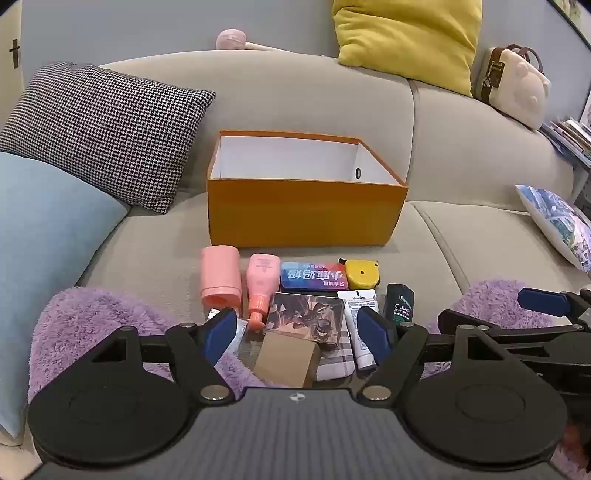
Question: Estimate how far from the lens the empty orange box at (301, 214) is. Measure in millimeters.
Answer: 374

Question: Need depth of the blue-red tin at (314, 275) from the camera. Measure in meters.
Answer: 0.370

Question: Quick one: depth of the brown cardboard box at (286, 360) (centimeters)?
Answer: 26.0

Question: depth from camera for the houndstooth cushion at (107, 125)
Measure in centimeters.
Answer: 34.2

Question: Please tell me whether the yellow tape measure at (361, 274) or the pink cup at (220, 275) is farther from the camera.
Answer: yellow tape measure

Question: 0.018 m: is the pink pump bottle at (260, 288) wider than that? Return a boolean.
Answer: True

